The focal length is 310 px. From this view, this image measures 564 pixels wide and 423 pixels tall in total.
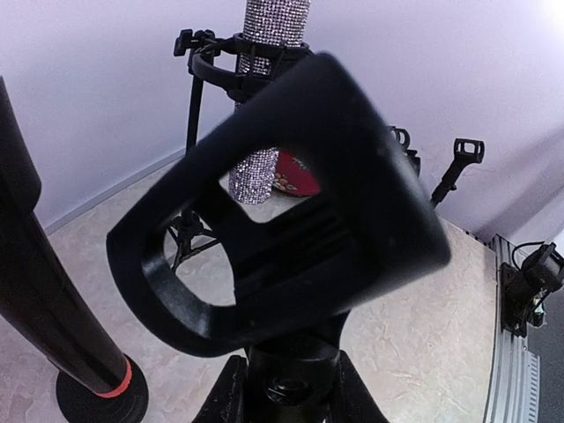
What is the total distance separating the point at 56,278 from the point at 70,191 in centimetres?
43.5

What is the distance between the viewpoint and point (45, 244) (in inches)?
3.50

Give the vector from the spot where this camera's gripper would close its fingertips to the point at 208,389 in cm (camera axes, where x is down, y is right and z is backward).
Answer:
(15.0, -8.6, -21.2)

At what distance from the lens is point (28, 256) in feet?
0.254

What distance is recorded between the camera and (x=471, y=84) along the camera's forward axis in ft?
1.828

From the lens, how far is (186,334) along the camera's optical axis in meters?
0.067

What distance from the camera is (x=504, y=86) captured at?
51.7cm

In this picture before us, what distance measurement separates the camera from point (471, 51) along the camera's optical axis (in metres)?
0.520

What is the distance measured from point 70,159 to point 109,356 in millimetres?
397

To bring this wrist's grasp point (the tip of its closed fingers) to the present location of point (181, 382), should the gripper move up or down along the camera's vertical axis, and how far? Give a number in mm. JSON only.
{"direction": "down", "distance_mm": 143}

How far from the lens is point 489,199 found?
66.2 cm

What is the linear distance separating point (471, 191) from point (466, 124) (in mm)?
173

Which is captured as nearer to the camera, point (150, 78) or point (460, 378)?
point (460, 378)

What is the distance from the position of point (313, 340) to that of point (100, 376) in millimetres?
129

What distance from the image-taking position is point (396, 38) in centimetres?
59.7

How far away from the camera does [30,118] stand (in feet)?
1.007

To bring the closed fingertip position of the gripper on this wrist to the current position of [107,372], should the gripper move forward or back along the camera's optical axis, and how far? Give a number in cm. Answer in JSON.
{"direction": "forward", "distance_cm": 3.7}

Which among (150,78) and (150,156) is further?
(150,156)

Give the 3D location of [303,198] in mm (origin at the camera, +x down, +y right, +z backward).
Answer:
(-26, 40, -601)

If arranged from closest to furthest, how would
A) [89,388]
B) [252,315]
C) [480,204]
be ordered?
[252,315]
[89,388]
[480,204]

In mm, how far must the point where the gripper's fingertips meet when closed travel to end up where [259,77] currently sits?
149

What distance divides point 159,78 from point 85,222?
0.904 ft

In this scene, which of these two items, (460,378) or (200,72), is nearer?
(200,72)

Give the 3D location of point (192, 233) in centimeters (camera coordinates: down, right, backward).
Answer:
(2.8, -11.5, -38.6)

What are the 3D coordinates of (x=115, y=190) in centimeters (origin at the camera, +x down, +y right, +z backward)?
(-3.8, -30.2, -50.8)

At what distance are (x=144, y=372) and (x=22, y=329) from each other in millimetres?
261

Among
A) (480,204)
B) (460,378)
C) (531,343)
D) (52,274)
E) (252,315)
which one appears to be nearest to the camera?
(252,315)
